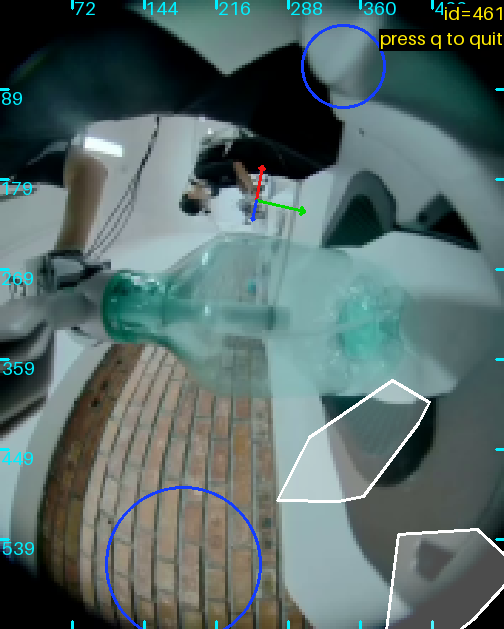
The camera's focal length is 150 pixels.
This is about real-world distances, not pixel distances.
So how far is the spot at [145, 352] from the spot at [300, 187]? ~79.6 cm
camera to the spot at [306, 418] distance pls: That's 21.9 cm.
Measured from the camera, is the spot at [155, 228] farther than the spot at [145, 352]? Yes.
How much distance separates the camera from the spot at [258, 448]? Depth: 33.4 cm.
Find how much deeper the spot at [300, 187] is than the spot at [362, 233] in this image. The gap is 23.2 cm.
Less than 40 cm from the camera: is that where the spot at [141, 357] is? No.
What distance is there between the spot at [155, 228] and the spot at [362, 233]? It's about 380.2 cm.
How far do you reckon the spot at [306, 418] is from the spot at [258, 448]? 23.9 cm or so.
